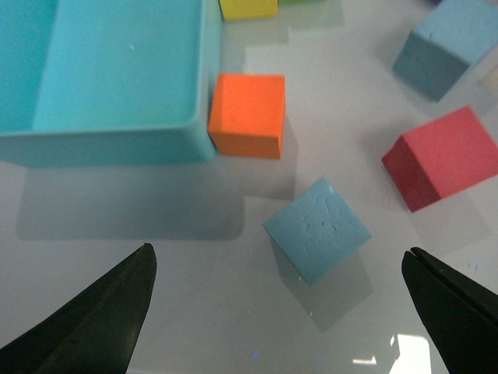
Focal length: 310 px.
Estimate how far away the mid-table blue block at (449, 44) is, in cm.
27.2
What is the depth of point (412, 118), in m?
0.319
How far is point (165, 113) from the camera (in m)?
0.347
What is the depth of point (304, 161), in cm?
31.9
